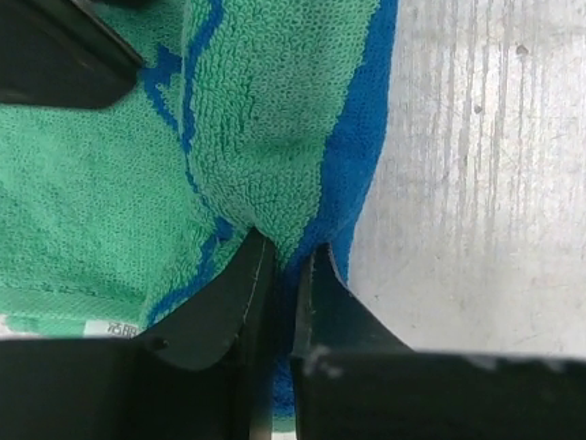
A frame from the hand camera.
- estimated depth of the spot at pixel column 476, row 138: 16 centimeters
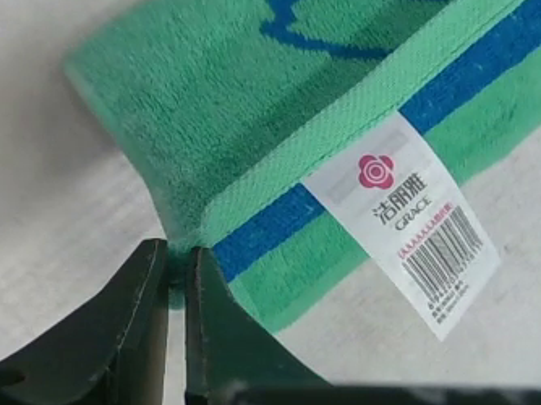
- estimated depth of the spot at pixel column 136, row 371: 8 centimeters
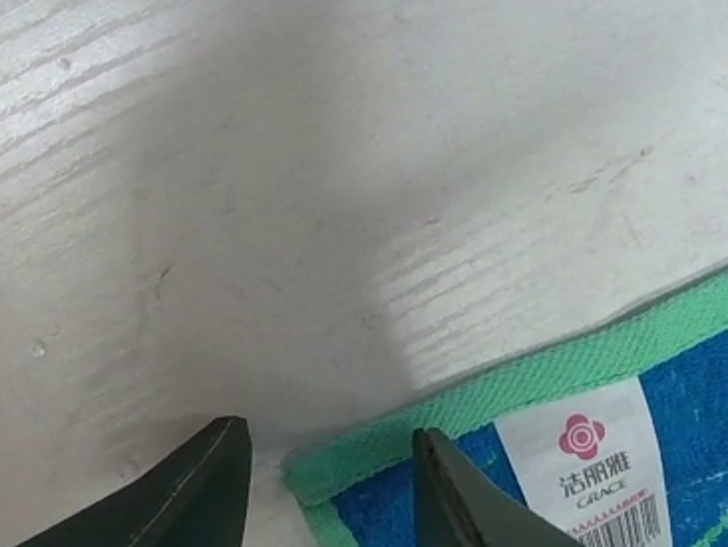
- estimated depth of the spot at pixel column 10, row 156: 13 centimeters
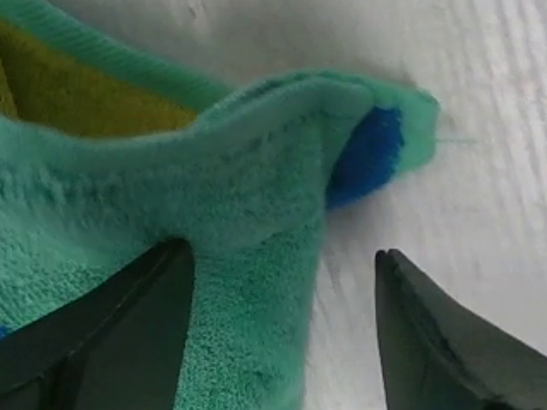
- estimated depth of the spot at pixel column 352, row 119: 15 centimeters
